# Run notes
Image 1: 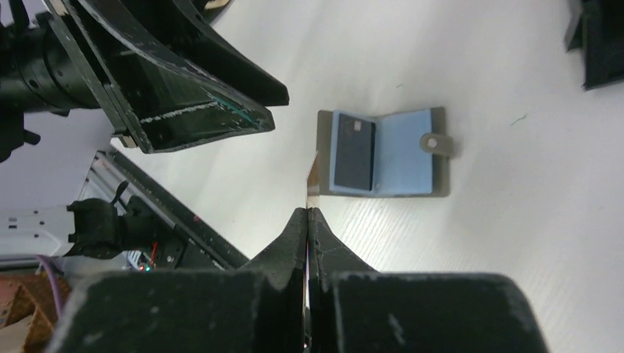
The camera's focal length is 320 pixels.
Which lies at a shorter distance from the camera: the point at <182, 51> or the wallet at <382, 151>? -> The point at <182, 51>.
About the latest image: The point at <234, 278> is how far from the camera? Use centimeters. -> 3.3 centimetres.
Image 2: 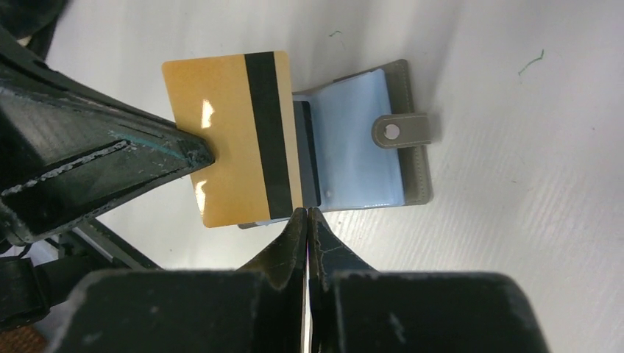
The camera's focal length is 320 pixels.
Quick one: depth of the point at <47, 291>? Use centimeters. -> 42.1 centimetres.
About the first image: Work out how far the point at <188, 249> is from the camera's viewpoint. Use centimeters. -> 54.0 centimetres.
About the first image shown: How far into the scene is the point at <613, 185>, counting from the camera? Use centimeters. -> 27.8 centimetres.
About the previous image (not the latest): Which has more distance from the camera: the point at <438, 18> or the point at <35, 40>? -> The point at <438, 18>.
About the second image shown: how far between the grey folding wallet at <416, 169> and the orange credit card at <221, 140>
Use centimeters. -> 13.7 centimetres.
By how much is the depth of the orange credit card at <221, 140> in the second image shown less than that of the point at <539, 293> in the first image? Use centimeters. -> 14.5 centimetres.
